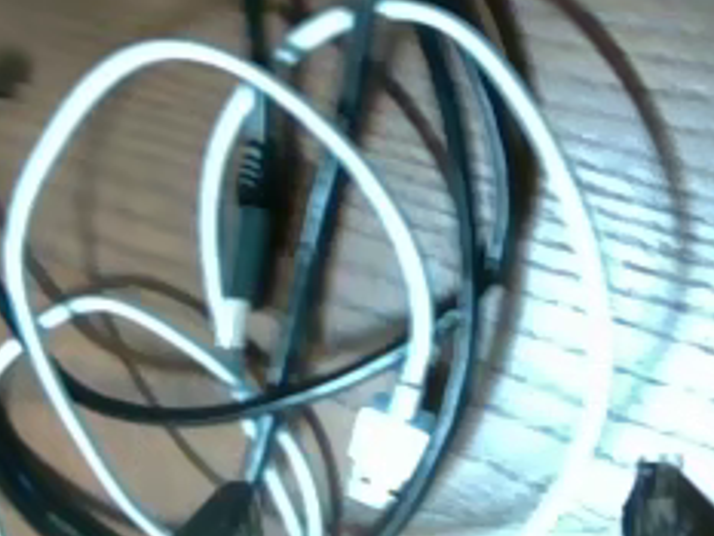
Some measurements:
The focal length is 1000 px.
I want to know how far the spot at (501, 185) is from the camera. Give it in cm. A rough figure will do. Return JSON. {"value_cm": 17}
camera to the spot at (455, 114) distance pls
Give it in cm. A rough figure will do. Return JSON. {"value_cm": 17}
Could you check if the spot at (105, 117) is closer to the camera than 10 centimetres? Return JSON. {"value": false}
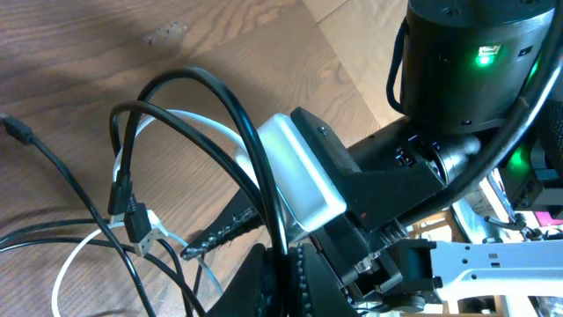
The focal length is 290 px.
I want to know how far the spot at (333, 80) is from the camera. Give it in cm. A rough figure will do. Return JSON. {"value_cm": 76}
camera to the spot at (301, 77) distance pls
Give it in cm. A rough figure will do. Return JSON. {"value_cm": 64}
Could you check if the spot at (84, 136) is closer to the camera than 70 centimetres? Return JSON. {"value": true}
